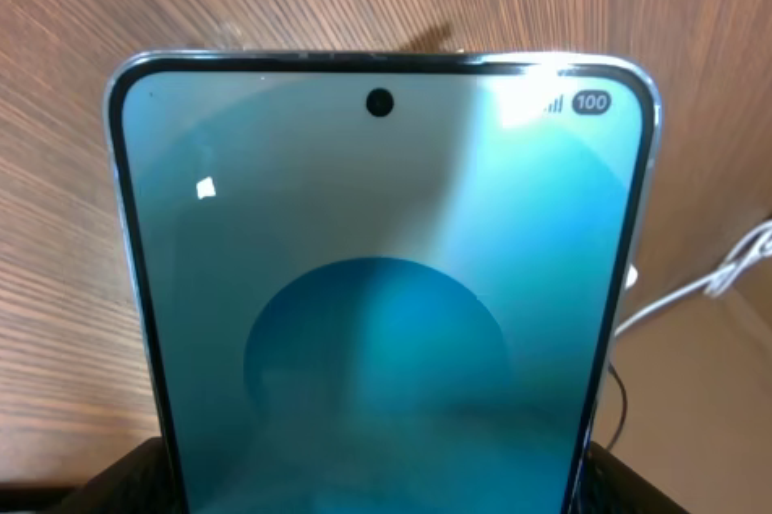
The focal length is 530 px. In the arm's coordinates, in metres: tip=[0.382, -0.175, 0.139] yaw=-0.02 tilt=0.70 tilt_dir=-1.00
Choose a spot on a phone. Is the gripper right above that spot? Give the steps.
Phone: at (381, 200)
Spot straight below the gripper: (369, 467)
Offset right in the picture ≈ 0.012 m
Offset up in the picture ≈ 0.045 m
Picture right, in the arm's axes = (cos(yaw), sin(yaw)) = (cos(-0.02), sin(-0.02)) = (1.000, -0.020)
Picture up, in the arm's axes = (-sin(yaw), cos(yaw)) = (0.020, 1.000)
Move = offset right · picture right + offset up · picture up = 0.012 · (1.000, -0.020) + 0.045 · (0.020, 1.000) = (0.013, 0.045) m
Target = tip + move = (0.382, -0.175) + (0.013, 0.045) = (0.395, -0.130) m
Length of the move = √(0.013² + 0.045²) = 0.047 m
Lined up (within 0.02 m)? 0.047 ≥ 0.02, so no
